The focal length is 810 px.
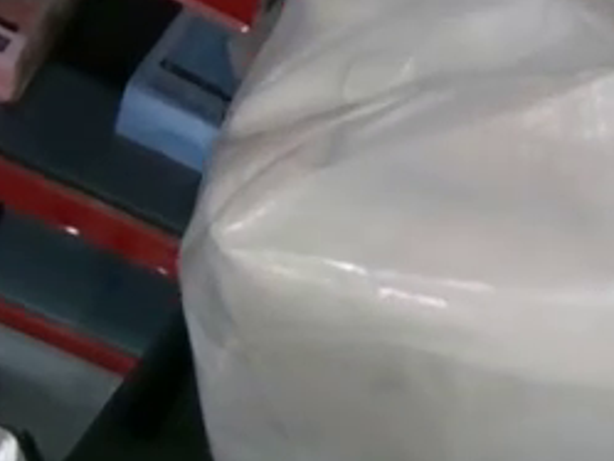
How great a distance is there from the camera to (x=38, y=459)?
963mm

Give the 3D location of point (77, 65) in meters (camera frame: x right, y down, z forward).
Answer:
(-0.189, -0.141, 0.741)

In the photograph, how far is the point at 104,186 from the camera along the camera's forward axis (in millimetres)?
718

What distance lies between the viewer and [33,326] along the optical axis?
1.092m

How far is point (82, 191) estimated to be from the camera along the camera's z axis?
71.7 cm

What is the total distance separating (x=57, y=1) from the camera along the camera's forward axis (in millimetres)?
722

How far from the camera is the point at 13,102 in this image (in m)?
0.711

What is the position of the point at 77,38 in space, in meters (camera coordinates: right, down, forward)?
(-0.190, -0.165, 0.746)

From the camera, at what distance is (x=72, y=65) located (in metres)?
0.740

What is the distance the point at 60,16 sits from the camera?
0.732 m

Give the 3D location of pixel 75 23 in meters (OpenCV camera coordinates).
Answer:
(-0.193, -0.178, 0.749)

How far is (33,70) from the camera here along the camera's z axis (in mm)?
720
